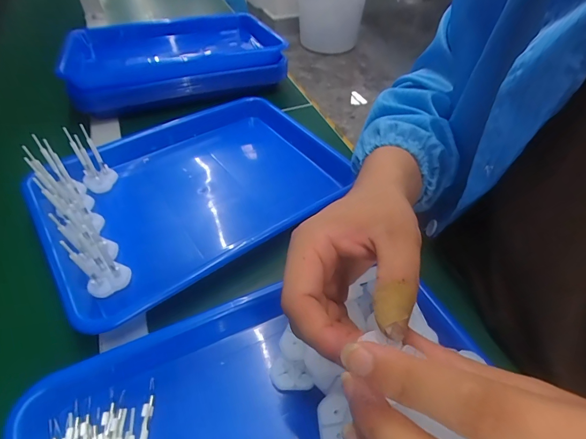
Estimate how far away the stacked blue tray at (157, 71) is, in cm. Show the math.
Endpoints: (56, 73), (286, 48)
Actual size: about 40.5 cm
Size in pixels = sqrt((286 - 56)^2 + (73 - 48)^2) = 231 px
Focal length: about 340 px
Distance from the camera = focal length * actual size / size in pixels = 340 * 40.5 / 231 = 59.6 cm
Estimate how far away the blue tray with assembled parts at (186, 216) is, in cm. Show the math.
Endpoints: (54, 281), (349, 162)
Actual size: about 38.0 cm
Size in pixels = sqrt((349 - 54)^2 + (281 - 162)^2) = 318 px
Distance from the camera = focal length * actual size / size in pixels = 340 * 38.0 / 318 = 40.6 cm
